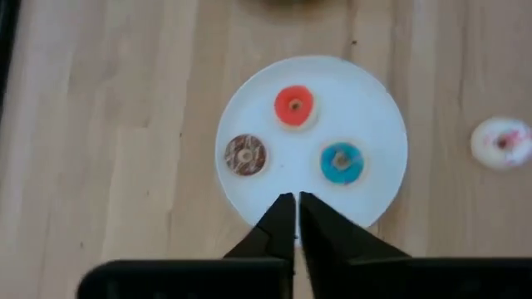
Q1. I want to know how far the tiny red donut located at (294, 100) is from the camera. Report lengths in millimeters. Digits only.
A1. 291

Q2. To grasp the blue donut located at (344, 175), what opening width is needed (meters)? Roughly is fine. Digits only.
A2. 0.04

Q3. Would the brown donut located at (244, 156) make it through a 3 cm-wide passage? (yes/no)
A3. No

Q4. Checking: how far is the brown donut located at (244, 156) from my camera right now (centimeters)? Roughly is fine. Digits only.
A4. 30

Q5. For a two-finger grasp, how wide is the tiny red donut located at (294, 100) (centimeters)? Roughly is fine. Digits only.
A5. 4

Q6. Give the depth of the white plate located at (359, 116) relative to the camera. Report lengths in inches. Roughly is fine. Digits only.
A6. 12

